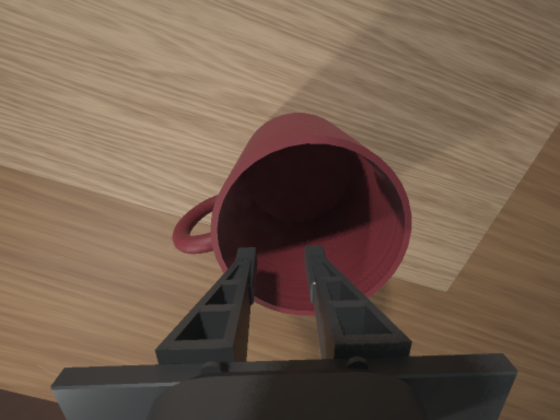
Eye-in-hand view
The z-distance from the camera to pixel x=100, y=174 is 24cm.
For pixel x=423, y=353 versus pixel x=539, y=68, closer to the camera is pixel x=539, y=68.
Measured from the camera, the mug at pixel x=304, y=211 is 25cm away.
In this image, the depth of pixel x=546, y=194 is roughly 25cm.
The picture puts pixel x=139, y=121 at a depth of 22cm.
